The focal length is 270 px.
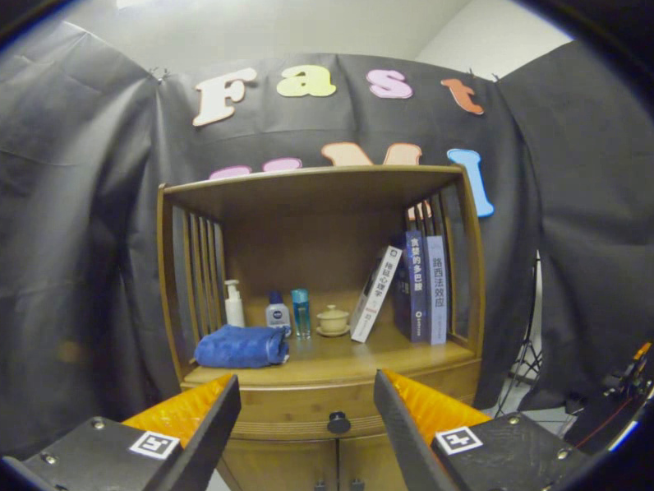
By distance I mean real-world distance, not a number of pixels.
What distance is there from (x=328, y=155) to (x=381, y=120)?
28.6 centimetres

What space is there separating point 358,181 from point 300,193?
5.18 inches

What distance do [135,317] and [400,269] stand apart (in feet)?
3.110

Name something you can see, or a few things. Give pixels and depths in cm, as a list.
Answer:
- pump bottle [233, 305]: 63.1 cm
- drawer [303, 406]: 36.7 cm
- lidded cup [333, 320]: 64.2 cm
- blue towel [241, 348]: 44.0 cm

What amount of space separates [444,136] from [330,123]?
18.26 inches

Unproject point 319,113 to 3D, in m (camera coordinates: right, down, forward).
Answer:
(-0.021, -0.601, 0.950)

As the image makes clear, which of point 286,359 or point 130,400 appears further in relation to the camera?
point 130,400

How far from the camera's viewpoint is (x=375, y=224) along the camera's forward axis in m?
0.799

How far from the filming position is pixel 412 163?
0.929m

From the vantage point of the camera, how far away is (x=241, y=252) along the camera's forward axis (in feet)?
2.565

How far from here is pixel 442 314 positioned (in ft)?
1.693

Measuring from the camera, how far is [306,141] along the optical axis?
938mm

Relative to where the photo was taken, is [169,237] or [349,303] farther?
[349,303]

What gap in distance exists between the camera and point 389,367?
1.382 feet

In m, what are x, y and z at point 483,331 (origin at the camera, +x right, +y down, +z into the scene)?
(0.298, 0.173, 0.419)

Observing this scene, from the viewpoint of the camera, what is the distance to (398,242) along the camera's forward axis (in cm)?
63.2

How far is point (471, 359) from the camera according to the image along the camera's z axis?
41.0cm

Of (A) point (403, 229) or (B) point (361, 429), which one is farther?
(A) point (403, 229)
